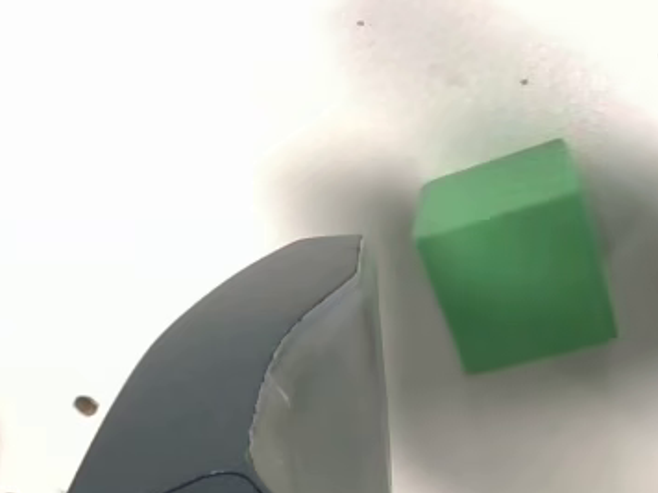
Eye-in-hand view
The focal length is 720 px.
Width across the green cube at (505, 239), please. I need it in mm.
38
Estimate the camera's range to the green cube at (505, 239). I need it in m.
0.163
